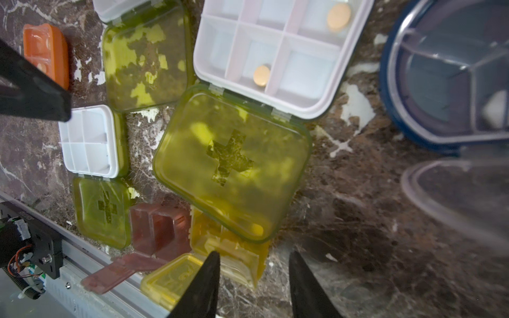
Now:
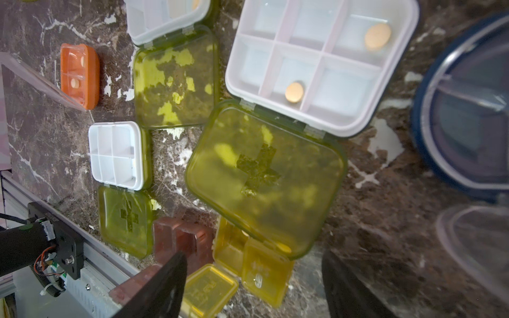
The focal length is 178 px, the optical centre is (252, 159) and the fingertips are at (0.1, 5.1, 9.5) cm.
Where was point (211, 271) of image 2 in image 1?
[189, 260]
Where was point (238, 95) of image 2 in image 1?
[207, 79]
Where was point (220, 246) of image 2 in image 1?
[197, 235]
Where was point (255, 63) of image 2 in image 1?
[223, 46]
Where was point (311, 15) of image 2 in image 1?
out of view
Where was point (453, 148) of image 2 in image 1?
[420, 107]
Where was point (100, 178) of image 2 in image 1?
[73, 168]
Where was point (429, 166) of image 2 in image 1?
[399, 128]
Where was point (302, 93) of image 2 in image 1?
[268, 73]
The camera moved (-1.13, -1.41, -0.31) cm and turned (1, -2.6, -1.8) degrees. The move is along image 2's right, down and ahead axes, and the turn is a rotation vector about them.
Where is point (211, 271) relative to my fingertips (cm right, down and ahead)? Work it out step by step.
Same point in image 1: (189, 260)
Lens distortion: small
Corrected for the turn = (189, 260) rotated by (-1, 2.6, 1.8) degrees = (194, 261)
Parallax in x = 194 − 211 = -17 px
Pixels from centre = 194 − 252 = -58 px
Depth = (focal length × move right − pixels from centre × move ahead) ÷ parallax = (178 × (-1.13) − (-58) × (-0.31)) ÷ (-17) = (-201.14 − 17.98) ÷ (-17) = -219.12 ÷ (-17) = 12.9 cm
Right of the camera ≈ -2.9 cm
Down from the camera ≈ 7.6 cm
Offset = (right, down, depth) − fingertips = (-2.9, 7.6, 12.9) − (0.1, 5.1, 9.5) = (-3.0, 2.5, 3.4) cm
If I closed now, would that point be between the fingertips? no
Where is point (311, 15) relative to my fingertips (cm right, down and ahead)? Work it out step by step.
Same point in image 1: out of view, so can't triangulate
Depth ≈ 10.4 cm
Right of the camera ≈ 3.4 cm
Down from the camera ≈ -7.8 cm
Offset = (right, down, depth) − fingertips = (3.4, -7.8, 10.4) − (0.1, 5.1, 9.5) = (3.3, -12.9, 0.9) cm
If I closed now, would that point be between the fingertips? no
